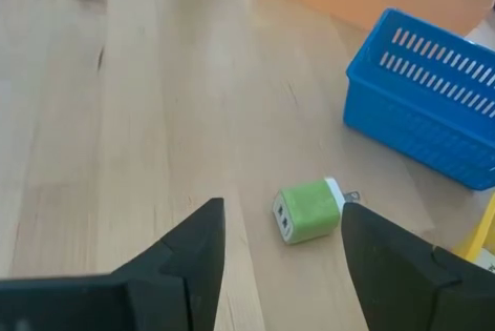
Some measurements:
[request] Does hugging the left side of the frame give less or more clearance from the blue bin near x=447, y=101 than hugging the right side? Answer in JSON.
[reply] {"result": "more"}
[request] After flipping this image so left swaps with right, is the blue bin near x=447, y=101 on the right or left? Answer in JSON.
[reply] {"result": "left"}
